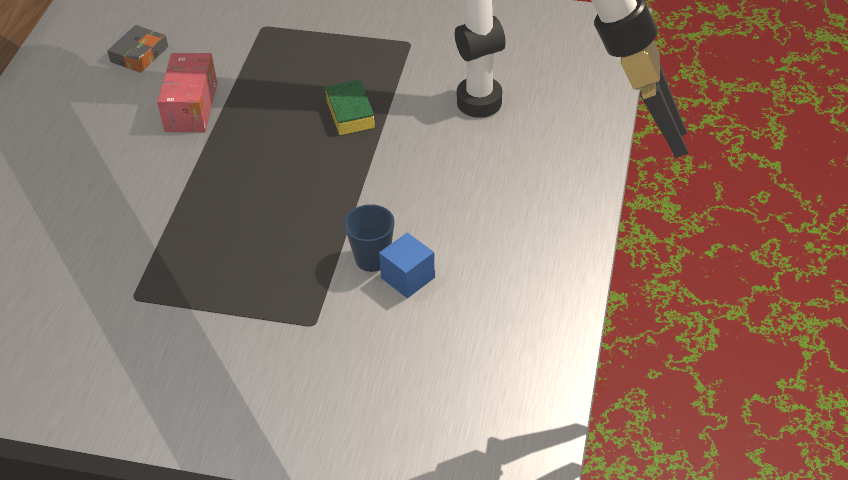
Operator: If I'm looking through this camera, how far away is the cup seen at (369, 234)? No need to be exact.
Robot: Approx. 1.9 m
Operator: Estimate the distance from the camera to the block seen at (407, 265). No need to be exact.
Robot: Approx. 1.8 m
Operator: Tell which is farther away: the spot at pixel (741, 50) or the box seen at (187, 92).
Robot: The spot at pixel (741, 50)
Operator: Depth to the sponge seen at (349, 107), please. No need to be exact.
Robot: Approx. 2.1 m
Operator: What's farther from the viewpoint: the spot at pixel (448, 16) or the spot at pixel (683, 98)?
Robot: The spot at pixel (683, 98)
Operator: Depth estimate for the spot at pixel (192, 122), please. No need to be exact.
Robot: Approx. 2.1 m
